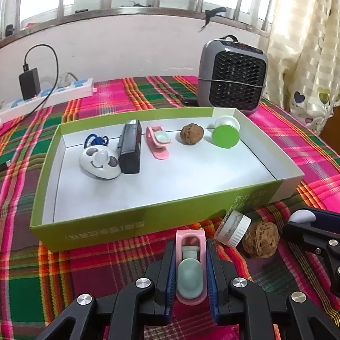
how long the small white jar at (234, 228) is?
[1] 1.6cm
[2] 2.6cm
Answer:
2
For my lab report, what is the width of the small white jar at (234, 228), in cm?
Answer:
1.9cm
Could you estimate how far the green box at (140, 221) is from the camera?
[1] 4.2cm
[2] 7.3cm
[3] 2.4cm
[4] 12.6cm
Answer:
4
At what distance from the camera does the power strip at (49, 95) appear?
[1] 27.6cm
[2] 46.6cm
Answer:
1
